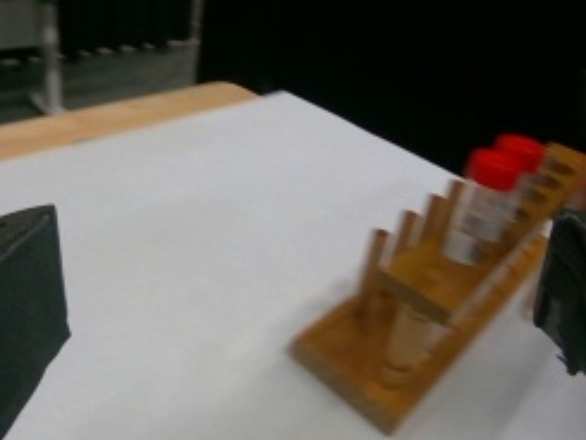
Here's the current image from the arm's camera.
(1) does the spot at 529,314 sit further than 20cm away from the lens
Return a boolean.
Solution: True
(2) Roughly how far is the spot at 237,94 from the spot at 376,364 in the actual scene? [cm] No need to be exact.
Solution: 45cm
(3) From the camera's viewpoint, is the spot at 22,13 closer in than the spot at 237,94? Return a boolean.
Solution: False
